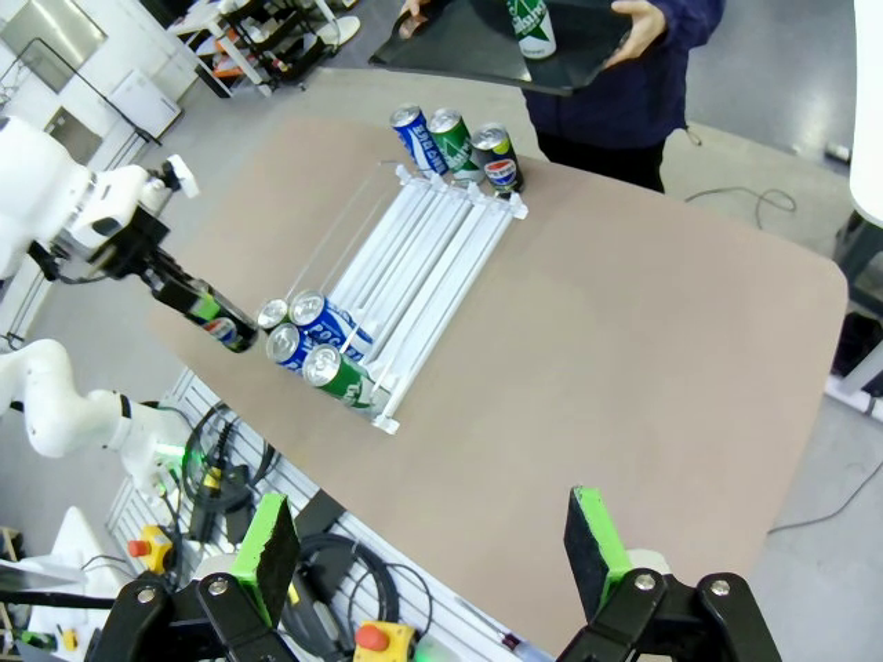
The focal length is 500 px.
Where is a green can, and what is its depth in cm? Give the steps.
Pixel: (329, 371)
Edges: (335, 396), (356, 365)
Apparent span = sqrt((356 - 335)**2 + (396 - 365)**2) = 37 px
Real span ~ 4.4 cm
Distance = focal length * real span / apparent span = 500 * 4.4 / 37 = 59.5 cm
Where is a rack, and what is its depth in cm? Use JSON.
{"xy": [411, 255], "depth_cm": 75.7}
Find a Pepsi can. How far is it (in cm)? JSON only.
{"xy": [409, 120], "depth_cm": 70.3}
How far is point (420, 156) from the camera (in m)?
0.77
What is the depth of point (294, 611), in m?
0.72
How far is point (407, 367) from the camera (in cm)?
68.3
